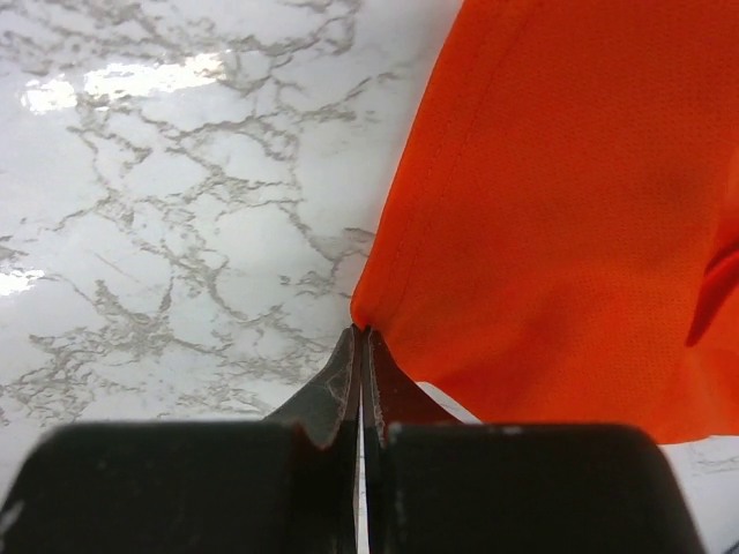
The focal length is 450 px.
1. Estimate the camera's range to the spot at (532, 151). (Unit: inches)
About 5.0 in from the camera.
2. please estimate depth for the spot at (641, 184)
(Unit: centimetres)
The depth is 13.3 cm.
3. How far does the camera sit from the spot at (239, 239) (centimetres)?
Approximately 13.2 cm.
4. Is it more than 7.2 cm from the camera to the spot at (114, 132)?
Yes.
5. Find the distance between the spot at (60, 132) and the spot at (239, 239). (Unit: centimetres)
About 5.0 cm, straight-line.
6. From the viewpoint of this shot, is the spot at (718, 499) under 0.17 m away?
No.
